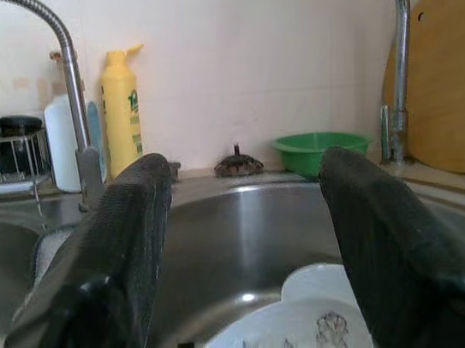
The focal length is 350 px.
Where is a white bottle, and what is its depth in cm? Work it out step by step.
Pixel: (61, 138)
Endpoints: (55, 98), (70, 191)
Size in pixels = sqrt((70 - 55)^2 + (191 - 98)^2) = 94 px
True size: about 12.4 cm
Depth = focal length * true size / size in pixels = 350 * 12.4 / 94 = 46.2 cm
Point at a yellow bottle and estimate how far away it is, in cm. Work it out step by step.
Pixel: (118, 80)
Endpoints: (103, 110), (138, 111)
Size in pixels = sqrt((138 - 103)^2 + (111 - 110)^2) = 35 px
True size: about 4.5 cm
Depth = focal length * true size / size in pixels = 350 * 4.5 / 35 = 45.0 cm
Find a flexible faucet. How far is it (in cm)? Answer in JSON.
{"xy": [403, 3], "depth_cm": 45.0}
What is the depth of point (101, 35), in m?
0.49
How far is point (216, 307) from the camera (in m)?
0.43
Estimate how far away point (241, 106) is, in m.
0.54
